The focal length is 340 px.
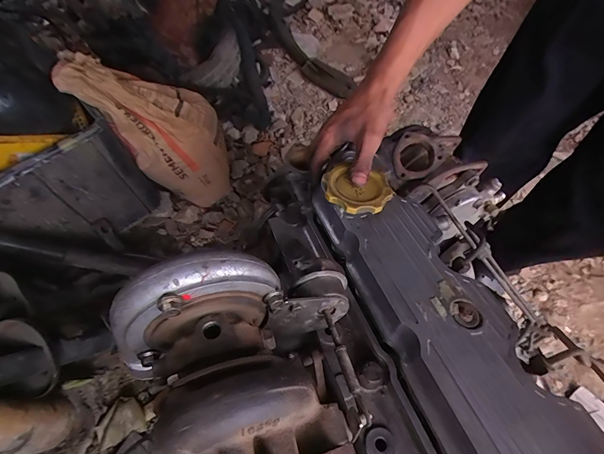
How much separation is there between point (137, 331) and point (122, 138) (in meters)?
0.809

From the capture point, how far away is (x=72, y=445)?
0.705 meters

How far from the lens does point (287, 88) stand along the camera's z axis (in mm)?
1357

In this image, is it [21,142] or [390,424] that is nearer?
[390,424]

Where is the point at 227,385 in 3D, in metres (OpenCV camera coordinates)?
(-0.045, 0.094, 0.200)

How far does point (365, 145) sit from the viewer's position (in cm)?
37.1

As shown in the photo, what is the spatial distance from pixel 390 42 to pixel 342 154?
5.24 inches

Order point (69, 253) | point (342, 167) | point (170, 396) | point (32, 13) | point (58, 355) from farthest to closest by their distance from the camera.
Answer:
point (32, 13), point (69, 253), point (58, 355), point (342, 167), point (170, 396)

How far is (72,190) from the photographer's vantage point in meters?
0.828

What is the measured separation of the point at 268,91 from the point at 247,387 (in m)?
1.293

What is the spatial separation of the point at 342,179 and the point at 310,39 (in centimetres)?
132.7

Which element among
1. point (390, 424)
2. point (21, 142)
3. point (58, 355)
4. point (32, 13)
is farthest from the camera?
point (32, 13)

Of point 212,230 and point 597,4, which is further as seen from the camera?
point 212,230

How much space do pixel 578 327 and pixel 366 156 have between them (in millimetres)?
935

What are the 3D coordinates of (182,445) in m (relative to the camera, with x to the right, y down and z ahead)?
(-0.066, 0.121, 0.185)

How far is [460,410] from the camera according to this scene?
0.249 meters

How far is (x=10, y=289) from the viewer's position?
67.7cm

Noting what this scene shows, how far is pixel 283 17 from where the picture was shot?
1491mm

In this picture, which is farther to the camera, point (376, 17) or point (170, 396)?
point (376, 17)

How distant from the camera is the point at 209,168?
39.93 inches

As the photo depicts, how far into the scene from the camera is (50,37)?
1572 millimetres

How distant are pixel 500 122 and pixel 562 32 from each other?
0.148 meters

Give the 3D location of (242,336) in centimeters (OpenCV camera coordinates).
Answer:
(-4.3, 7.8, 24.1)
